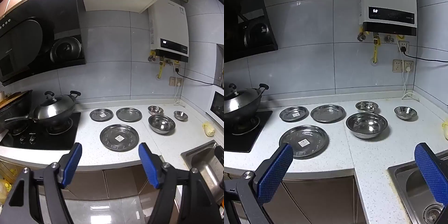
The distance of the large plate seen at 304,139 from the large steel bowl seen at 366,125 is about 349 mm.
From the viewpoint of this photo, the large plate seen at 304,139 is 698 mm away.
The camera sees the large steel bowl seen at 366,125 at a depth of 779 mm.
The sink seen at 417,187 appears at a camera distance of 396 mm.
Between the surface at 399,16 and the surface at 267,95, the more distant from the lens is the surface at 267,95.
The camera sees the surface at 353,70 at a depth of 1062 mm.
